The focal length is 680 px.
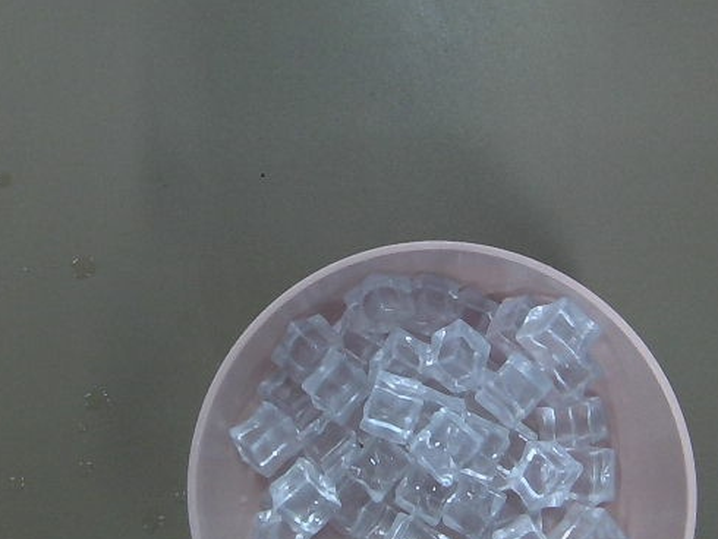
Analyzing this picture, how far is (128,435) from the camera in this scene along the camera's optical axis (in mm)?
367

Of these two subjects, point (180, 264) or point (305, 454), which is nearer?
point (305, 454)

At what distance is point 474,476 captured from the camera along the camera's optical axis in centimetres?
29.3

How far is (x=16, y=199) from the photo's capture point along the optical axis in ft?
1.232

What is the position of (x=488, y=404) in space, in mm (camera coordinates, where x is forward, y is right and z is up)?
(297, 57, -60)

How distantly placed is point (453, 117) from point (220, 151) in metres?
0.127

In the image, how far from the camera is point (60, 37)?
14.92 inches

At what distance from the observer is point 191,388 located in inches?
14.45

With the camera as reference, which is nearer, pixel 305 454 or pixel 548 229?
pixel 305 454

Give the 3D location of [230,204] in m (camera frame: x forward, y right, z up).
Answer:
(0.371, -0.070, 0.036)

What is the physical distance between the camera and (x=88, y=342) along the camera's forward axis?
1.215 feet

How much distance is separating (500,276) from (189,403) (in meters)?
0.186

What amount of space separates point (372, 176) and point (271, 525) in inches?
7.28

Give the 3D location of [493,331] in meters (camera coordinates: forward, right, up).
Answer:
(0.301, 0.059, -0.028)

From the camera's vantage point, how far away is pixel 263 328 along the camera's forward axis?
0.277m

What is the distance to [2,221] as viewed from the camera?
1.232 ft

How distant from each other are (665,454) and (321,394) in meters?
0.145

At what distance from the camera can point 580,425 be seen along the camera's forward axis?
302 mm

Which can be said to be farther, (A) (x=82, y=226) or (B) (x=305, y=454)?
(A) (x=82, y=226)

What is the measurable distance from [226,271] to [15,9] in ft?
0.623

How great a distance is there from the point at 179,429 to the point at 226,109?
7.00 inches
